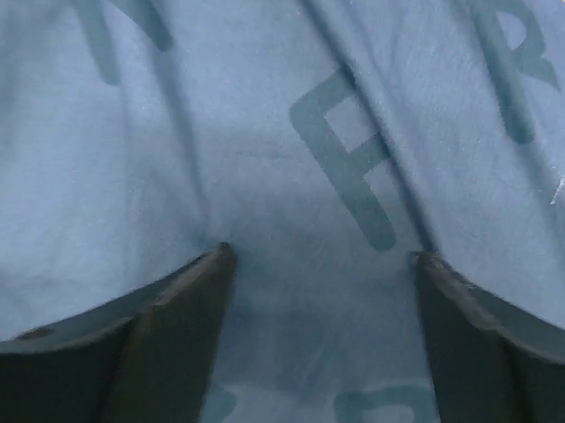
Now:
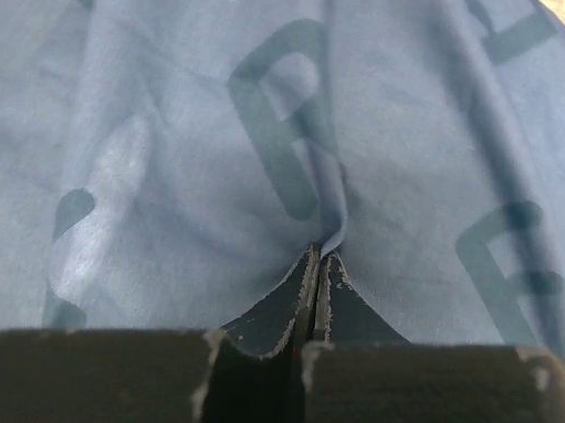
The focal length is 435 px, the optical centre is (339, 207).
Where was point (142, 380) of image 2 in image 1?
on the gripper
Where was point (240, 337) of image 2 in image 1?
on the gripper
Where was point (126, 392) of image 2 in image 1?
on the gripper
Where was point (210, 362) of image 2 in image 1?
on the gripper
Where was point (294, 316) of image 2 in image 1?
on the gripper
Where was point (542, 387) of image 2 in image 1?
on the gripper
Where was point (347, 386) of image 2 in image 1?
on the gripper
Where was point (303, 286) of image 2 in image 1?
on the gripper
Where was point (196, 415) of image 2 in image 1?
on the gripper
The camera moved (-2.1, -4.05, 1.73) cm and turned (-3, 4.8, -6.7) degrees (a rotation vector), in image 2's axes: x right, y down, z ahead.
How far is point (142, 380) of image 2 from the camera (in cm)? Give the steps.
Match in image 1: it moves with the camera, so can't triangulate
Estimated depth ≈ 3.1 cm
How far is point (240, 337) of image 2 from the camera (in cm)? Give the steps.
Match in image 1: it moves with the camera, so can't triangulate
Estimated depth ≈ 7.5 cm
